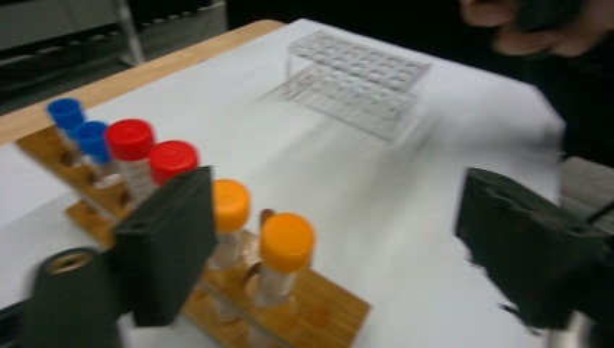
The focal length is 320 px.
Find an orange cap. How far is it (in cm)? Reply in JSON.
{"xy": [288, 235], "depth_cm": 11.7}
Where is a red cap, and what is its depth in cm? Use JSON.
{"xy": [129, 134], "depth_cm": 14.4}
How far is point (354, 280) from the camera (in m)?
0.241
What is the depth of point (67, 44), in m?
1.819
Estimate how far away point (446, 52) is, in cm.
89.0
